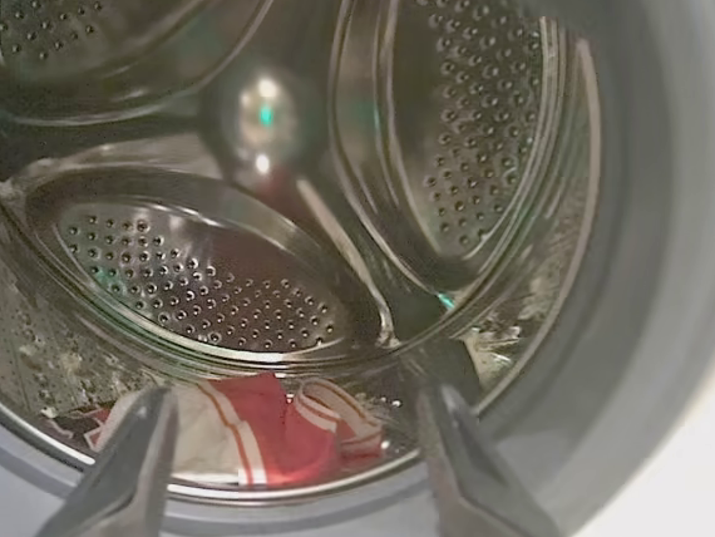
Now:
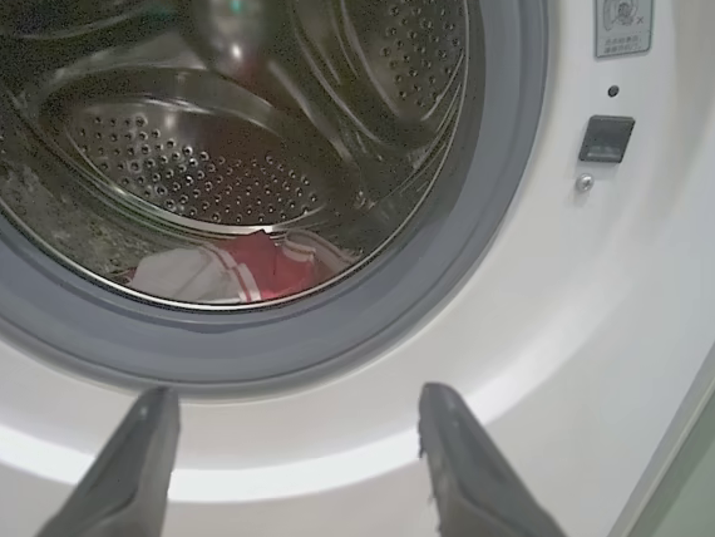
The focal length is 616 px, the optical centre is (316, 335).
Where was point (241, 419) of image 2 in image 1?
out of view
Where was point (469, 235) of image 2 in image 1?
[593, 484]
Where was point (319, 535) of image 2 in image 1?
out of view
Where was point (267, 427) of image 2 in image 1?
out of view
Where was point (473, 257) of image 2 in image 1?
[589, 510]
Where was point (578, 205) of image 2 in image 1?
out of view
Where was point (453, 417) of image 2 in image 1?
on the gripper
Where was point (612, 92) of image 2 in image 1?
out of view
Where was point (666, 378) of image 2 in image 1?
out of view
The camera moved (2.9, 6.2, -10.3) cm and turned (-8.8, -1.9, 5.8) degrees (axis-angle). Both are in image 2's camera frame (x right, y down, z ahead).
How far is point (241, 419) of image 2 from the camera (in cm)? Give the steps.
Match in image 1: out of view, so can't triangulate
Depth by eye ≈ 41.1 cm
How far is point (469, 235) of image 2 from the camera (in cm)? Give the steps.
Match in image 1: (593, 484)
Lens distortion: small
Corrected for the turn = (593, 484) rotated by (8.8, 1.9, -5.8) degrees = (621, 359)
Disparity in x = 621 - 469 = 152 px
Pixels from centre = 621 - 316 = 305 px
Depth = (focal length × move right - pixels from centre × move ahead) / disparity = (616 × 2.9 - 305 × (-10.3)) / 152 = (1786.4 - (-3141.5)) / 152 = 4927.9 / 152 = 32.4 cm
